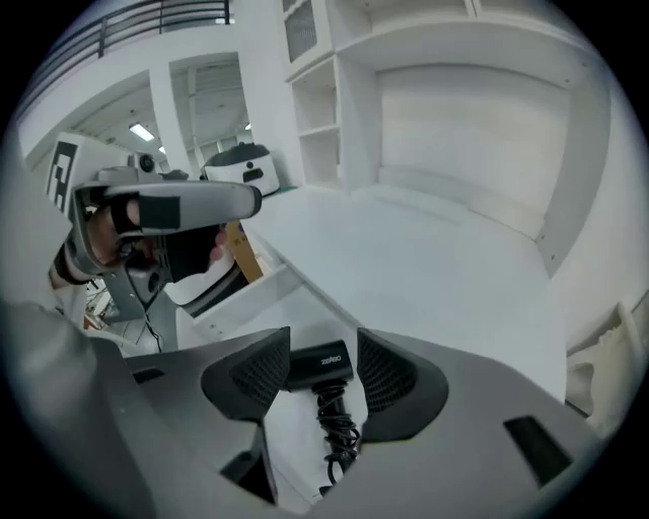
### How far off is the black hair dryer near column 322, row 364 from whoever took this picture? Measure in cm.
19.4cm.

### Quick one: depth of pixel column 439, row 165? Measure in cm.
43.6cm.

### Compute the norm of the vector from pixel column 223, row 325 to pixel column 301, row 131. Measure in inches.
30.8in.

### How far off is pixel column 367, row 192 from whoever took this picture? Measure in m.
0.564m.

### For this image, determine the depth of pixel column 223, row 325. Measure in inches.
11.2in.

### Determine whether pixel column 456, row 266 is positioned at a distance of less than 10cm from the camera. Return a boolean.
False

